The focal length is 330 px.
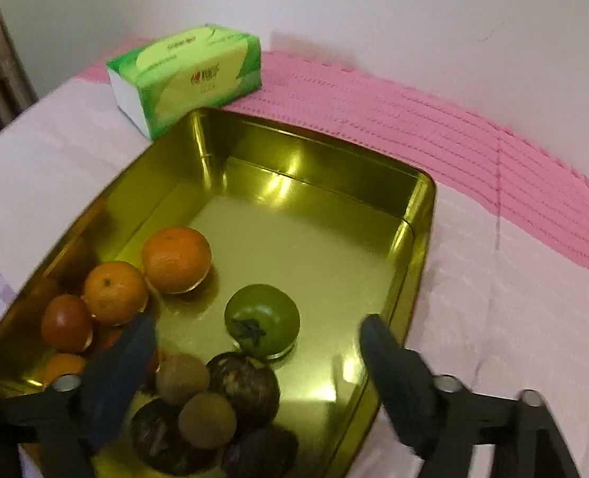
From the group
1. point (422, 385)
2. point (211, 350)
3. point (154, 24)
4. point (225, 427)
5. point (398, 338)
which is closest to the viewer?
point (422, 385)

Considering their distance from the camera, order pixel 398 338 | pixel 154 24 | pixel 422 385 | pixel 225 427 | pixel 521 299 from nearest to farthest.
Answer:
pixel 422 385, pixel 225 427, pixel 398 338, pixel 521 299, pixel 154 24

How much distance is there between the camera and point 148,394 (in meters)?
0.144

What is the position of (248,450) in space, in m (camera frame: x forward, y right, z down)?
(0.109, -0.016, 0.085)

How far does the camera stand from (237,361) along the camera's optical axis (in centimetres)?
13.8

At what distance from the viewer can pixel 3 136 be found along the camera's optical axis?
0.908ft

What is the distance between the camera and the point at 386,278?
0.631 feet

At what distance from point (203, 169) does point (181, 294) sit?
0.335ft

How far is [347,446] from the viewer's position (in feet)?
0.392

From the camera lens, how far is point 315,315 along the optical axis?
0.178m

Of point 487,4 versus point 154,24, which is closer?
point 487,4

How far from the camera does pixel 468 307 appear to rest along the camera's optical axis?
0.606 feet

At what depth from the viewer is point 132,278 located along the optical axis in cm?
15.7

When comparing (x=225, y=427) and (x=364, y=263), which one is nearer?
(x=225, y=427)

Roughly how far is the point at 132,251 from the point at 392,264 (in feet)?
0.545

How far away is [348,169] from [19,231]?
0.263 metres

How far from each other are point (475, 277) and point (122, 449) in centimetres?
23.7

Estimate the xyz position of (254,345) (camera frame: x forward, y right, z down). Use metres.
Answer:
(0.141, -0.017, 0.048)

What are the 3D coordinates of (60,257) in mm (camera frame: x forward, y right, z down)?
(143, -126, 11)

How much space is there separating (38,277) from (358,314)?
0.583ft

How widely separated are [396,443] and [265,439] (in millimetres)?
74

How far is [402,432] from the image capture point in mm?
70

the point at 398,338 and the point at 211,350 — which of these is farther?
the point at 211,350
